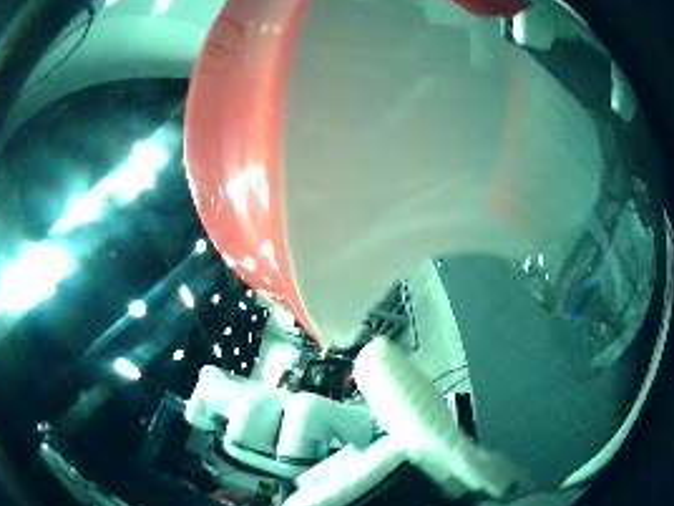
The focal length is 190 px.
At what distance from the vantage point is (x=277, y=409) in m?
0.299

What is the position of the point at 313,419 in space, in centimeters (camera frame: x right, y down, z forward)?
(-3.7, 27.5, 25.2)

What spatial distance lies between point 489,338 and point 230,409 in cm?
47.5

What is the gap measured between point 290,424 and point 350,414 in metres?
0.111

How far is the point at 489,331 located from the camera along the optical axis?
0.738ft

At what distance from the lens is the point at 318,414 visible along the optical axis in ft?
0.864

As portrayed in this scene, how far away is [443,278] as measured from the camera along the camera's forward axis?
0.393 metres

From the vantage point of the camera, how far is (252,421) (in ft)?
0.816

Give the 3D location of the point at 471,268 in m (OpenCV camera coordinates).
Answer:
(0.246, 0.027, 0.309)

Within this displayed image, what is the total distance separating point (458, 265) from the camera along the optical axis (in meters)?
0.350

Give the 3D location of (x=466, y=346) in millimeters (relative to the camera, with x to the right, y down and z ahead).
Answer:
(214, 151, 259)

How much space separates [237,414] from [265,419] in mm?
53

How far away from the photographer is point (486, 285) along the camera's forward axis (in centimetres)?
26.0

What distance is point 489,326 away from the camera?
8.99 inches

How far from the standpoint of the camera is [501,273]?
232mm
